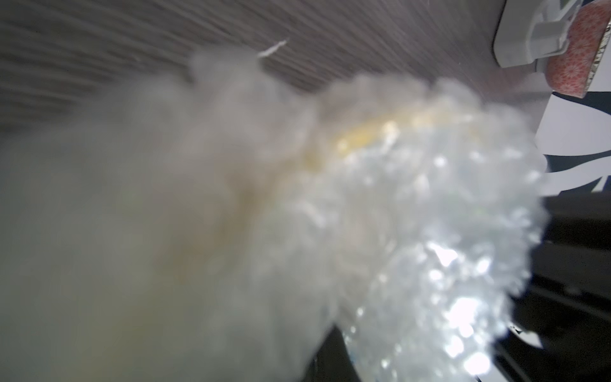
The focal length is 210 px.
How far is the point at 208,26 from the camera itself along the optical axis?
0.197 ft

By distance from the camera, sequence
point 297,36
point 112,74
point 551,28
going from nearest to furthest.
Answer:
point 112,74 < point 297,36 < point 551,28

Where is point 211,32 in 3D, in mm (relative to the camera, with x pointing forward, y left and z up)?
(61, 28, 41)

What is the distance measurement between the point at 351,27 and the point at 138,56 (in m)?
0.078

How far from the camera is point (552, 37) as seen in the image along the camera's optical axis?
0.575ft

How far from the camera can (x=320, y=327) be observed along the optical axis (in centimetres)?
7.3

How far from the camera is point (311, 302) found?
8.4 centimetres

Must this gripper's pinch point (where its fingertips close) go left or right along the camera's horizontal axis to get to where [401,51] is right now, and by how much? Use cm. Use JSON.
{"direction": "right", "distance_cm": 4.9}

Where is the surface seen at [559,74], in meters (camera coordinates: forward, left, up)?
(0.293, -0.346, 0.143)

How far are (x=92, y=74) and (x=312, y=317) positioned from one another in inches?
3.71

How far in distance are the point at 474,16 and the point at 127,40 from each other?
8.50 inches

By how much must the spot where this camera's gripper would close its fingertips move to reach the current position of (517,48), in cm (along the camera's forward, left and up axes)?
(9.3, -18.5, 16.3)

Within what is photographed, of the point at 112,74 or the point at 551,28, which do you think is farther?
the point at 551,28

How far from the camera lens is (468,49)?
16.7 centimetres

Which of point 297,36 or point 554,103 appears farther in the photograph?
point 554,103

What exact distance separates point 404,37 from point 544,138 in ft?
2.232

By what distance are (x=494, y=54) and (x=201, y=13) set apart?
0.265m

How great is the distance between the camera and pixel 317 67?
8.4 cm

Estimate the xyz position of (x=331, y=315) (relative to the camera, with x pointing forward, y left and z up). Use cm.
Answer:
(9.4, -1.0, -5.4)

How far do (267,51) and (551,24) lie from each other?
0.812 feet

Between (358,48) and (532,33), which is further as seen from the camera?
(532,33)

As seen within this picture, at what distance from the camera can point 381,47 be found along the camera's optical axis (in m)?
0.103

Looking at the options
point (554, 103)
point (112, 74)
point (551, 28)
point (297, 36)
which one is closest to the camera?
point (112, 74)

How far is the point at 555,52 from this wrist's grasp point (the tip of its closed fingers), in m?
0.292

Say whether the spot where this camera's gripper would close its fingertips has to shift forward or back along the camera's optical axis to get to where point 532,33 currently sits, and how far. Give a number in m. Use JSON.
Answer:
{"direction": "forward", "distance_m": 0.083}

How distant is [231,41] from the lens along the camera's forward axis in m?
0.065

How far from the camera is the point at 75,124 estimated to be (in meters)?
0.051
